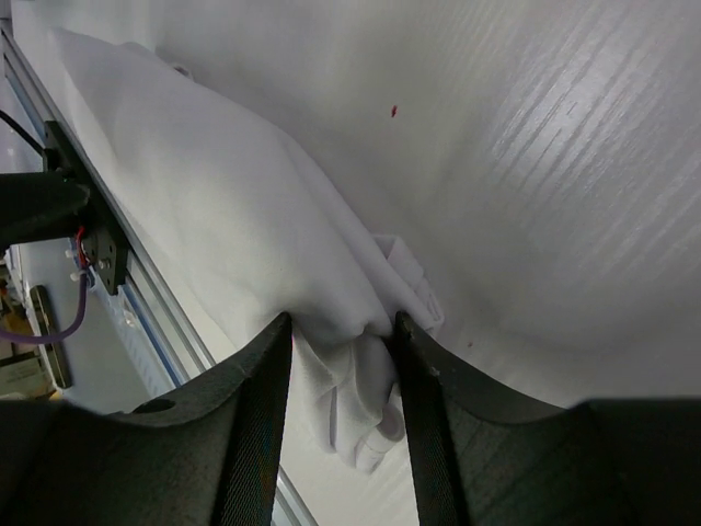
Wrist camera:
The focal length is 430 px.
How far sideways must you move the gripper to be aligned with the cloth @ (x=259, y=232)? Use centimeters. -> Just about 2.8 cm left.
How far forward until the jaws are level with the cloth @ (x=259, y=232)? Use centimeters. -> 2.2 cm more.
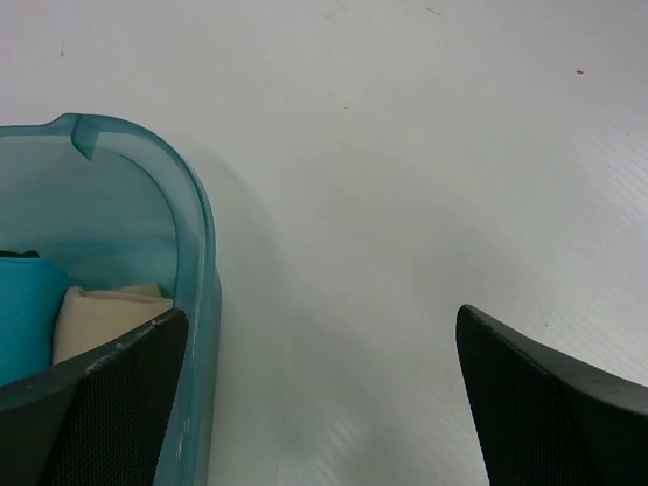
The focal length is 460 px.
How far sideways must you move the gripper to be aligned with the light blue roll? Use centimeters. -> Just about 14.1 cm left.
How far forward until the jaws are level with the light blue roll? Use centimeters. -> 3.3 cm more.
